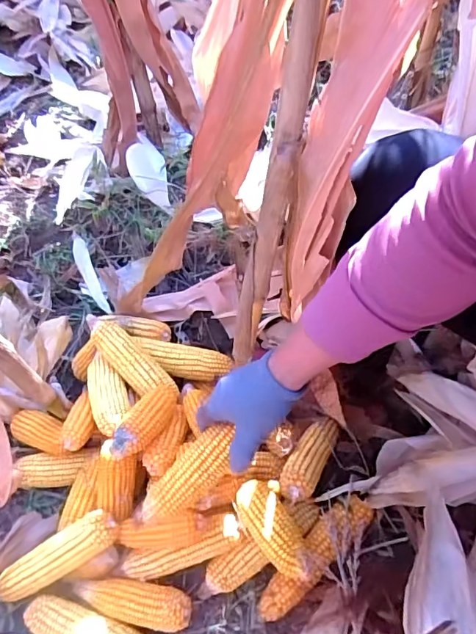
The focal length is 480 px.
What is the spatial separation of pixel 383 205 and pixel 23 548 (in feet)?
2.143

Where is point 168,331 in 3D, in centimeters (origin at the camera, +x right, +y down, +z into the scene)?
(-11.9, 2.5, 82.6)

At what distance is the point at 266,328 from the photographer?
823mm

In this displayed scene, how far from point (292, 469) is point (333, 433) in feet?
0.372

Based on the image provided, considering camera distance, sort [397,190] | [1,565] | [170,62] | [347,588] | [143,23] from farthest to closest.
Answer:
1. [170,62]
2. [143,23]
3. [1,565]
4. [347,588]
5. [397,190]

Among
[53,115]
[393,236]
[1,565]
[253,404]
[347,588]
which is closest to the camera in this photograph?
[393,236]

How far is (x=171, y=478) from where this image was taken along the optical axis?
51.3 centimetres

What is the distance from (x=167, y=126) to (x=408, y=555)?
105.0cm

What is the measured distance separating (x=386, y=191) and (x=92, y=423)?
516 millimetres

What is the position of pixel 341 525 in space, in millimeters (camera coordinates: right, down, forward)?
(135, 271, 628)

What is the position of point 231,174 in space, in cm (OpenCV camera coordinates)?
(-0.9, -17.5, 59.1)

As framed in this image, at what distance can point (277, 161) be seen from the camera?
1.478 feet

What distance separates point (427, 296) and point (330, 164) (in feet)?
0.438

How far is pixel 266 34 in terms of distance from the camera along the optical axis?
1.365 ft

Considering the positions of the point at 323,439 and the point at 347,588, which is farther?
the point at 323,439

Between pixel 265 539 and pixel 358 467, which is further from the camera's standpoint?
pixel 358 467

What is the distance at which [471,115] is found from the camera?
655mm

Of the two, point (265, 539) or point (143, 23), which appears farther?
point (143, 23)

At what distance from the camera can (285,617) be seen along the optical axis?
24.18 inches

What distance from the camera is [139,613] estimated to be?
0.598 metres

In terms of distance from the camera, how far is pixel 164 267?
70.0 centimetres

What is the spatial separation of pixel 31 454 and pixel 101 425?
17.7 cm

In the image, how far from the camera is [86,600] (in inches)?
24.64
